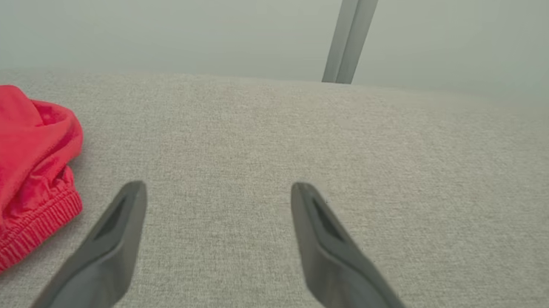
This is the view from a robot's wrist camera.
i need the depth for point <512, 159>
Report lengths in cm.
37.4
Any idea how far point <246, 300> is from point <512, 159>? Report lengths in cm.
30.4
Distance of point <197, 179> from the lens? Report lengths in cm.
26.3
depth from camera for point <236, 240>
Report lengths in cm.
22.3
